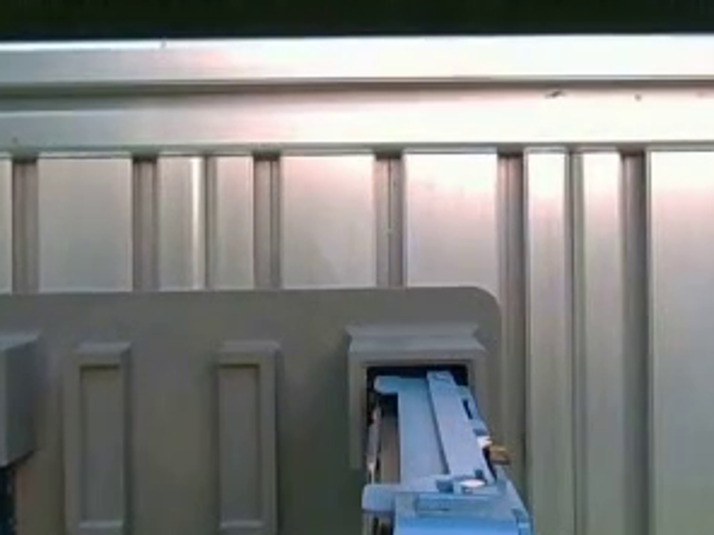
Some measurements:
[INFO] extra camera distance point x=375, y=165 compared to point x=411, y=425: 97 millimetres.
[INFO] measured depth of point x=141, y=434: 304 millimetres.
[INFO] Euclidean distance point x=375, y=165 to point x=662, y=102: 96 millimetres.
[INFO] sensor-to-point x=268, y=73 distance: 308 millimetres.
[INFO] straight-line distance point x=268, y=73 to point x=182, y=449: 123 millimetres.
[INFO] dist point x=153, y=138 to point x=411, y=425: 146 millimetres.
[INFO] sensor-to-point x=182, y=449 distance: 304 millimetres.
